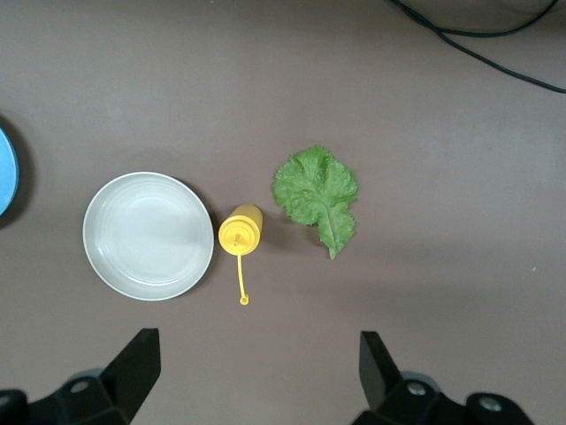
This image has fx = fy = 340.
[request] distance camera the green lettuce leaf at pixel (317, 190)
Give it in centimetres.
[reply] 51.2 cm
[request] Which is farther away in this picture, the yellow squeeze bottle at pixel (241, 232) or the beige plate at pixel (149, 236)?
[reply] the beige plate
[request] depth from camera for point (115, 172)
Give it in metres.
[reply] 0.526 m
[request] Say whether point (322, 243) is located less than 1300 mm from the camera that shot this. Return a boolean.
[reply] true
